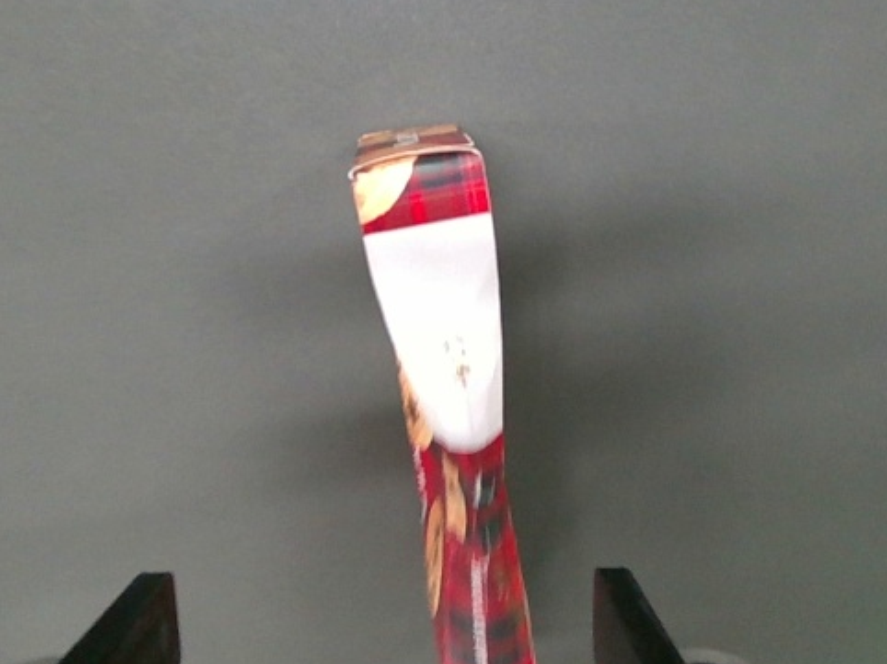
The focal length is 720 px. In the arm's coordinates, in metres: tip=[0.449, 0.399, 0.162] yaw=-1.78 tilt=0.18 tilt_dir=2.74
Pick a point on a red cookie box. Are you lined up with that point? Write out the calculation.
Red cookie box: pixel (446, 446)
Where the gripper would land: (403, 409)
Gap right in the image ≈ 0.015 m
Gap up in the image ≈ -0.011 m
Image right, in the arm's axes = (cos(yaw), sin(yaw)) = (cos(-1.78), sin(-1.78)) = (-0.208, -0.978)
Image up, in the arm's axes = (-sin(yaw), cos(yaw)) = (0.978, -0.208)
Move = gap right × image right + gap up × image up = 0.015 × (-0.208, -0.978) + (-0.011) × (0.978, -0.208) = (-0.014, -0.012) m
Goal = tip + move = (0.449, 0.399) + (-0.014, -0.012) = (0.435, 0.387) m
Length of the move = √((-0.014)² + (-0.012)²) = 0.018 m
Lined up (within 0.02 m)? 0.018 < 0.02, so yes
